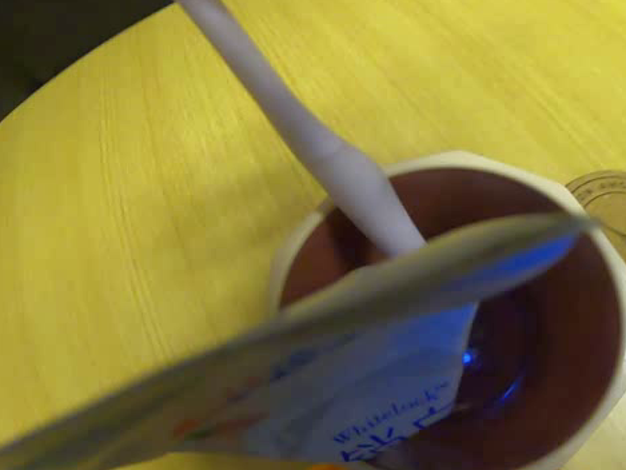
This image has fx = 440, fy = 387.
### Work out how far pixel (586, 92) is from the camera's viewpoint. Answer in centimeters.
About 22.2 centimetres.

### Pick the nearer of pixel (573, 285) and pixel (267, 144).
Going with pixel (573, 285).

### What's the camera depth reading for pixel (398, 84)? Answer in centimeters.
About 25.9 centimetres from the camera.

